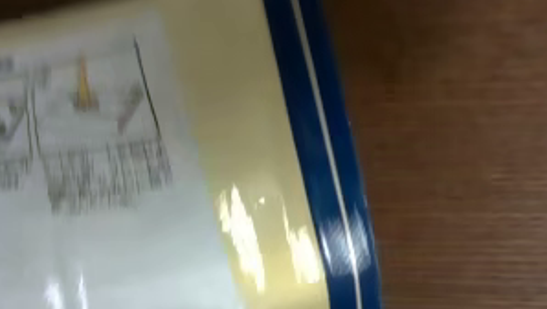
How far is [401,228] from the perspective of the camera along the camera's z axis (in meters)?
0.167

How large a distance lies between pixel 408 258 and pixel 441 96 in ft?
0.158

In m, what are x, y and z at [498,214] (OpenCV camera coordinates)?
(0.062, 0.016, 0.156)

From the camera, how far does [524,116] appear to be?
14.7 centimetres

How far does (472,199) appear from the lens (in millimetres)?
157

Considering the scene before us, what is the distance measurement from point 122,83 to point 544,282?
0.127 meters

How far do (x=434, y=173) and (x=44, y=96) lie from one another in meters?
0.107

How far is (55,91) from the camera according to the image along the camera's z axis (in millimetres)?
170

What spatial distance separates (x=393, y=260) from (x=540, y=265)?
0.136 feet

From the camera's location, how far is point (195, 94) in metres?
0.159

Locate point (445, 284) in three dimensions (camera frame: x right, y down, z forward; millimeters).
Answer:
(50, 38, 167)

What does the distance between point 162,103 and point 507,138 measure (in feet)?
0.298

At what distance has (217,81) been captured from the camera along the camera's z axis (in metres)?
0.157

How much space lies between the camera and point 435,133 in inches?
6.13

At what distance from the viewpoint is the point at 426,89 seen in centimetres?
15.3

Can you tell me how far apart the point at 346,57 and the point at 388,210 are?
0.044 metres

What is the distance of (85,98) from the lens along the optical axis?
6.59 inches

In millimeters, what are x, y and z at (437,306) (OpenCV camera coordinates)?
(49, 45, 170)
